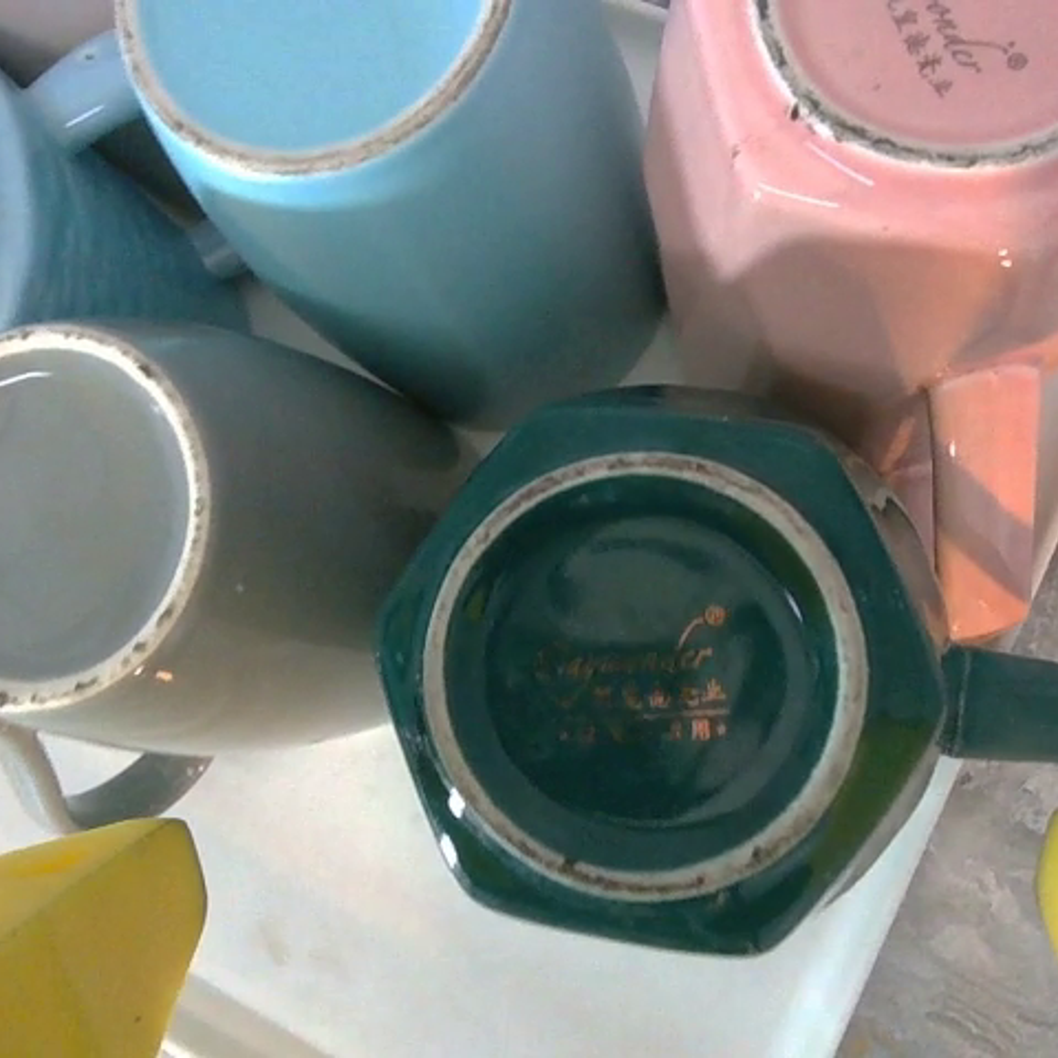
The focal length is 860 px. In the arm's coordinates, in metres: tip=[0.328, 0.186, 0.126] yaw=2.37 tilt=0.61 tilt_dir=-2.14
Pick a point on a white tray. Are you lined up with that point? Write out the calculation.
White tray: pixel (344, 926)
Spot straight below the gripper: (621, 855)
Error right in the image ≈ -0.082 m
Error up in the image ≈ -0.042 m
Image right, in the arm's axes = (cos(yaw), sin(yaw)) = (cos(2.37), sin(2.37)) = (-0.717, 0.697)
Image up, in the arm's axes = (-sin(yaw), cos(yaw)) = (-0.697, -0.717)
Move = error right × image right + error up × image up = -0.082 × (-0.717, 0.697) + (-0.042) × (-0.697, -0.717) = (0.088, -0.027) m
Goal = tip + move = (0.328, 0.186) + (0.088, -0.027) = (0.416, 0.159) m
Length of the move = √(0.088² + (-0.027)²) = 0.092 m
Lined up (within 0.02 m)? 0.092 ≥ 0.02, so no
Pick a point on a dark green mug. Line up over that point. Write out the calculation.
Dark green mug: pixel (666, 673)
Spot straight below the gripper: (621, 855)
Error right in the image ≈ 0.005 m
Error up in the image ≈ 0.019 m
Image right, in the arm's axes = (cos(yaw), sin(yaw)) = (cos(2.37), sin(2.37)) = (-0.717, 0.697)
Image up, in the arm's axes = (-sin(yaw), cos(yaw)) = (-0.697, -0.717)
Move = error right × image right + error up × image up = 0.005 × (-0.717, 0.697) + 0.019 × (-0.697, -0.717) = (-0.017, -0.010) m
Goal = tip + move = (0.328, 0.186) + (-0.017, -0.010) = (0.311, 0.176) m
Length of the move = √((-0.017)² + (-0.010)²) = 0.01972 m
Lined up to begin with (within 0.02 m)? 0.01972 < 0.02, so yes
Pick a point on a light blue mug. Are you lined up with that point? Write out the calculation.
Light blue mug: pixel (366, 131)
Spot straight below the gripper: (621, 855)
Error right in the image ≈ -0.032 m
Error up in the image ≈ 0.089 m
Image right, in the arm's axes = (cos(yaw), sin(yaw)) = (cos(2.37), sin(2.37)) = (-0.717, 0.697)
Image up, in the arm's axes = (-sin(yaw), cos(yaw)) = (-0.697, -0.717)
Move = error right × image right + error up × image up = -0.032 × (-0.717, 0.697) + 0.089 × (-0.697, -0.717) = (-0.039, -0.086) m
Goal = tip + move = (0.328, 0.186) + (-0.039, -0.086) = (0.289, 0.100) m
Length of the move = √((-0.039)² + (-0.086)²) = 0.094 m
Lined up (within 0.02 m)? 0.094 ≥ 0.02, so no
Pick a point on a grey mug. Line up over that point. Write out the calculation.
Grey mug: pixel (58, 530)
Spot straight below the gripper: (621, 855)
Error right in the image ≈ -0.076 m
Error up in the image ≈ 0.039 m
Image right, in the arm's axes = (cos(yaw), sin(yaw)) = (cos(2.37), sin(2.37)) = (-0.717, 0.697)
Image up, in the arm's axes = (-sin(yaw), cos(yaw)) = (-0.697, -0.717)
Move = error right × image right + error up × image up = -0.076 × (-0.717, 0.697) + 0.039 × (-0.697, -0.717) = (0.027, -0.081) m
Goal = tip + move = (0.328, 0.186) + (0.027, -0.081) = (0.355, 0.105) m
Length of the move = √(0.027² + (-0.081)²) = 0.085 m
Lined up to begin with (within 0.02 m)? 0.085 ≥ 0.02, so no
